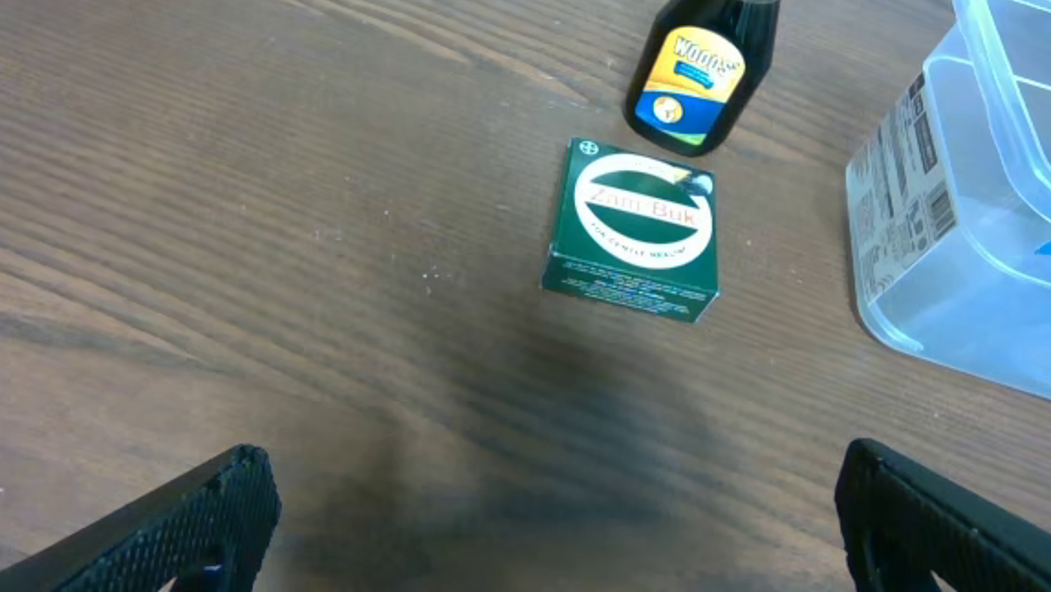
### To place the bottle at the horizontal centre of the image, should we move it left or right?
left

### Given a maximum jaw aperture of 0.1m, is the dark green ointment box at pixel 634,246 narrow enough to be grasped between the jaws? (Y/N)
Y

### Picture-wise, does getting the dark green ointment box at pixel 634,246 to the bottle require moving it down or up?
up

